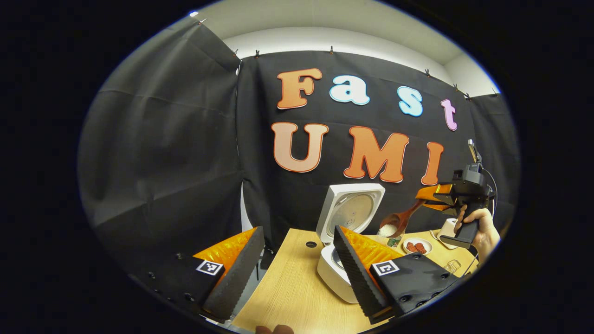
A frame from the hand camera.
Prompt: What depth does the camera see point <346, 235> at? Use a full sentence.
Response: In this image, the depth of point <346, 235> is roughly 12.0 centimeters.

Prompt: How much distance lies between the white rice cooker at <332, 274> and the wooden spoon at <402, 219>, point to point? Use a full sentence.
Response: Measured point to point, the white rice cooker at <332, 274> and the wooden spoon at <402, 219> are 27.6 centimeters apart.

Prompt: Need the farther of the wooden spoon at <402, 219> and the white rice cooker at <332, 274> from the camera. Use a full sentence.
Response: Measured from the camera, the farther of the wooden spoon at <402, 219> and the white rice cooker at <332, 274> is the white rice cooker.

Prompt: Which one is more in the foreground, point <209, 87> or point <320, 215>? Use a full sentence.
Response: Looking at point <209, 87> and point <320, 215>, the camera sits closer to point <320, 215>.

